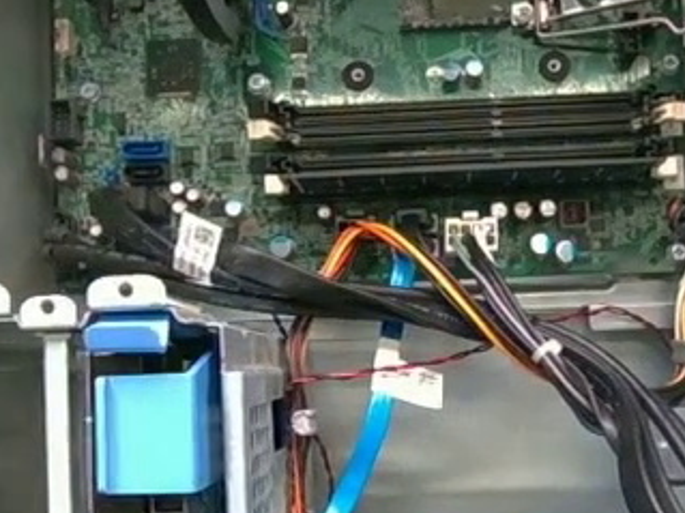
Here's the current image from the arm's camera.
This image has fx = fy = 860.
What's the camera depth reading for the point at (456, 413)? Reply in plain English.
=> The point at (456, 413) sits 33.6 cm from the camera.
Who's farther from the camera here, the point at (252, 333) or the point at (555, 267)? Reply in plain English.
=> In terms of distance to the camera, between the point at (252, 333) and the point at (555, 267) the larger belongs to the point at (555, 267).
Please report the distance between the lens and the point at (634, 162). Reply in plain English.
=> The point at (634, 162) appears at a camera distance of 29.1 cm.
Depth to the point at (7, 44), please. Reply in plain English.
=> The point at (7, 44) is at a depth of 31.6 cm.
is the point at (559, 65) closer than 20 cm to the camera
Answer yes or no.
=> no
